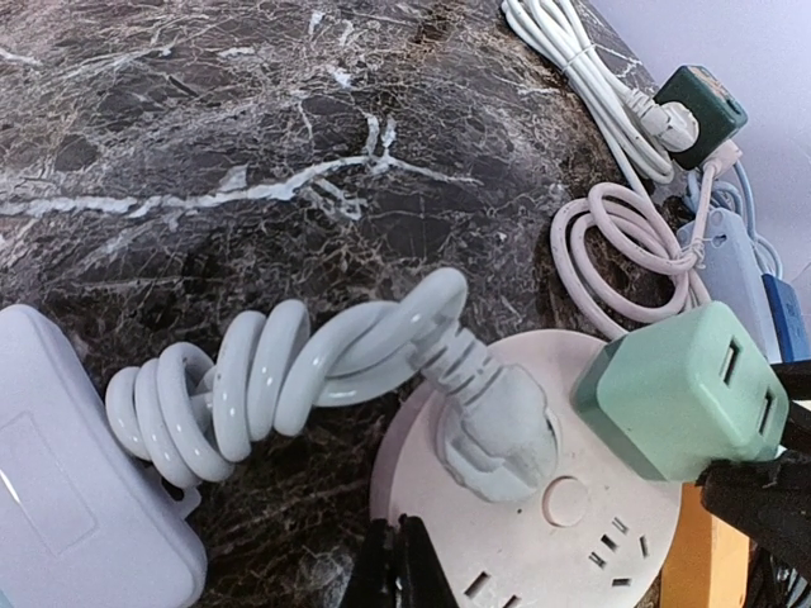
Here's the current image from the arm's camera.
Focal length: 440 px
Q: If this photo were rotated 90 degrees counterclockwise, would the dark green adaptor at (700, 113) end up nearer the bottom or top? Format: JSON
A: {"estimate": "top"}
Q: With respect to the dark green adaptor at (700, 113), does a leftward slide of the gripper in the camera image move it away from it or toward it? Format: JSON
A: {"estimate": "away from it"}
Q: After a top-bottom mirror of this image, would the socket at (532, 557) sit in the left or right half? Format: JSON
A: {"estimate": "right"}
